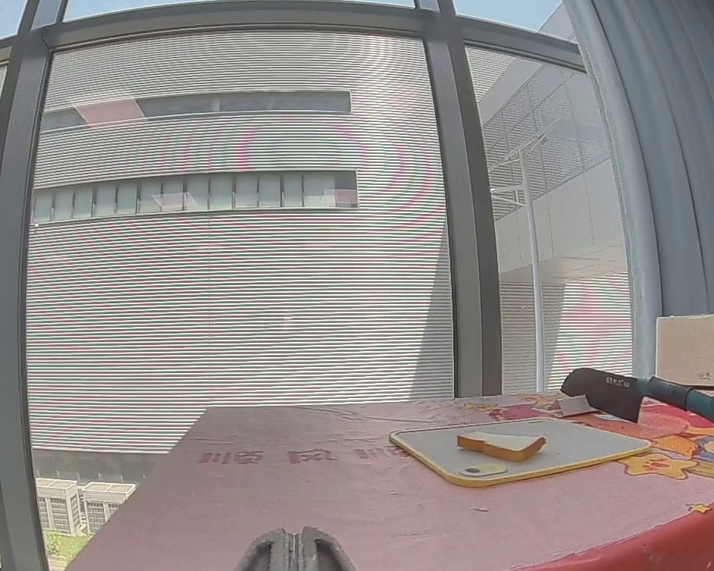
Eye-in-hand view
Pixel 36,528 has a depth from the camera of 91.4 centimetres.
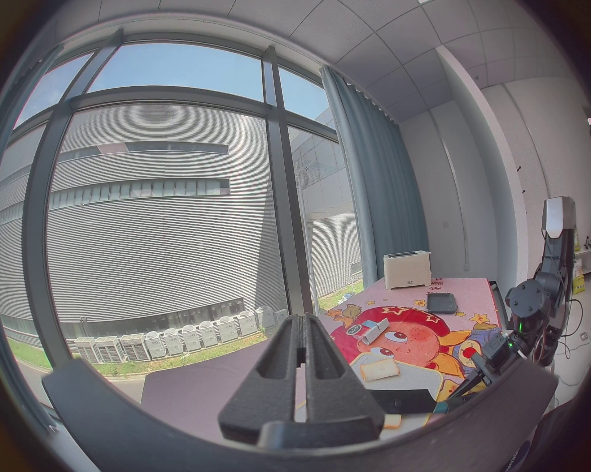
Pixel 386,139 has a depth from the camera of 176.8 centimetres.
